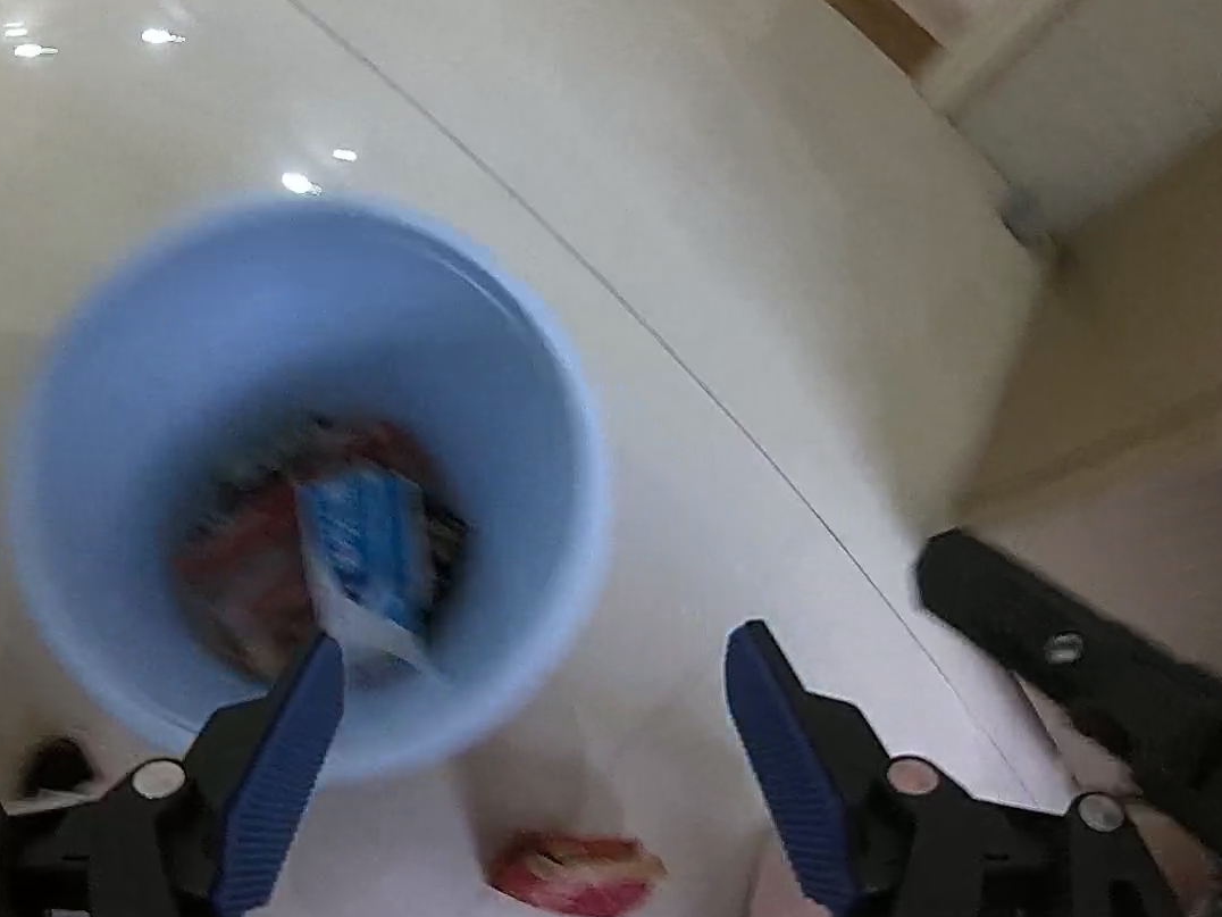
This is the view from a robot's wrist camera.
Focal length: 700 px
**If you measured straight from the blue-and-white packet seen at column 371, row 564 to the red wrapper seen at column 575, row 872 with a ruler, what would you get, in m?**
0.255 meters.

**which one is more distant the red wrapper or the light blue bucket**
The red wrapper.

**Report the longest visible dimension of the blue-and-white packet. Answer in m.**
0.116 meters.

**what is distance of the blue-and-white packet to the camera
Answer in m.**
0.389 meters.

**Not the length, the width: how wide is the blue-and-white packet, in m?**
0.074 meters.

